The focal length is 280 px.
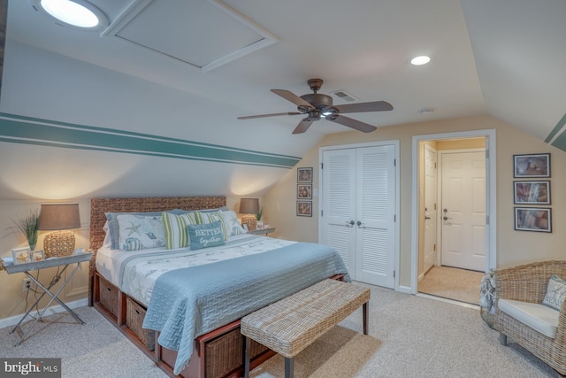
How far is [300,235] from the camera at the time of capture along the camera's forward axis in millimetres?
4949

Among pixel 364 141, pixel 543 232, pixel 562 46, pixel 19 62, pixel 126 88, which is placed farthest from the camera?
pixel 364 141

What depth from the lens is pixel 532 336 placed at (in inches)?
87.5

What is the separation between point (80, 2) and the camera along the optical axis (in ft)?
4.71

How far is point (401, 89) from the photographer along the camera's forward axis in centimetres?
262

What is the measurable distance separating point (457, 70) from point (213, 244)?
286cm

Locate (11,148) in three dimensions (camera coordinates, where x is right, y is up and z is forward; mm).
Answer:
(-2318, 348, 2426)

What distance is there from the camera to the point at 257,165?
4.61 metres

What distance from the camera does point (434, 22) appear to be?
5.13 ft

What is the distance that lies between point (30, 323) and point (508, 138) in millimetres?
5432

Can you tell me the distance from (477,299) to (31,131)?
5094 mm

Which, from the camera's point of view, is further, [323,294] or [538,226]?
[538,226]

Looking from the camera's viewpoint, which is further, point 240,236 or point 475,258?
point 475,258

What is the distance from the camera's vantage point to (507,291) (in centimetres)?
258

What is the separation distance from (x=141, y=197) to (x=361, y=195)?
10.2ft

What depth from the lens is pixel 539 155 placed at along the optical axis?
9.83 ft

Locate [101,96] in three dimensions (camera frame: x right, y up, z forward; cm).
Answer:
(-155, 79, 243)

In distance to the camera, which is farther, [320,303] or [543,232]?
[543,232]

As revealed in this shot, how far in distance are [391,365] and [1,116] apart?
361 cm

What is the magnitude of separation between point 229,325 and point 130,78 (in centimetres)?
217

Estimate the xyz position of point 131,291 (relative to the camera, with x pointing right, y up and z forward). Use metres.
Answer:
(-1.33, -0.90, 2.50)

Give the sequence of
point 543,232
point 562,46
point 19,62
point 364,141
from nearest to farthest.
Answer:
point 562,46 < point 19,62 < point 543,232 < point 364,141

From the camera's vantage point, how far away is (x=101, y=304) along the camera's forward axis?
3.20 m
